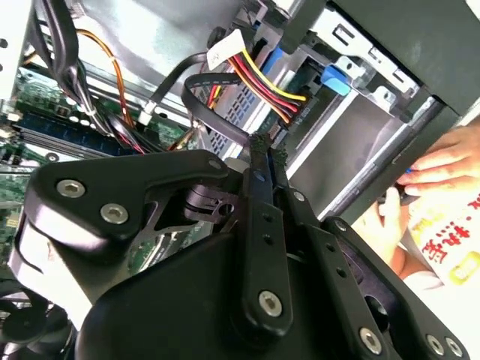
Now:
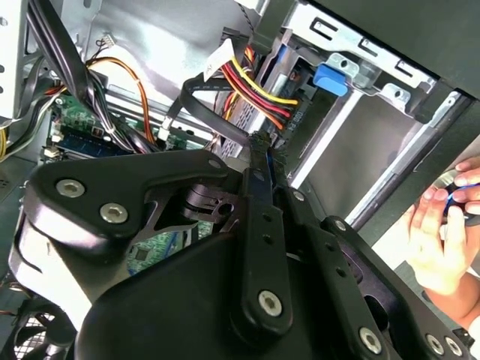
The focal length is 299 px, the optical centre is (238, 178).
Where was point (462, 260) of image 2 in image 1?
[398, 234]
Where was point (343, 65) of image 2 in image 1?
[348, 67]
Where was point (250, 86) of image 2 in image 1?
[260, 80]
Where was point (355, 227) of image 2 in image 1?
[337, 211]
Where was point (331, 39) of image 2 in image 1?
[348, 45]
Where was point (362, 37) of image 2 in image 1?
[372, 46]
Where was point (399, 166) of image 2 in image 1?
[380, 158]
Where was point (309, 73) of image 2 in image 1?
[316, 72]
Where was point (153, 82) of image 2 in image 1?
[126, 60]
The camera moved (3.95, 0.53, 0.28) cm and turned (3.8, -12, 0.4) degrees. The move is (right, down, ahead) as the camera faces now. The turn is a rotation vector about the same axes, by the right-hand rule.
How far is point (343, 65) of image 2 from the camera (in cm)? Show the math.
Match in image 1: (348, 67)
Lens distortion: small
Corrected for the turn = (348, 67) rotated by (-3.8, 12, -0.4) degrees = (422, 78)
Shift in x = 422 - 343 = 79 px
Pixels from centre = 422 - 238 = 184 px
Depth = (focal length × move right - pixels from centre × move ahead) / shift = (299 × 3.95 - 184 × 0.28) / 79 = (1181.05 - 51.52) / 79 = 1129.53 / 79 = 14.3 cm
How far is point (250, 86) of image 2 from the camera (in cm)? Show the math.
Match in image 1: (260, 80)
Lens distortion: small
Corrected for the turn = (260, 80) rotated by (-3.8, 12, -0.4) degrees = (323, 98)
Shift in x = 323 - 250 = 73 px
Pixels from centre = 323 - 238 = 85 px
Depth = (focal length × move right - pixels from centre × move ahead) / shift = (299 × 3.95 - 85 × 0.28) / 73 = (1181.05 - 23.8) / 73 = 1157.25 / 73 = 15.9 cm
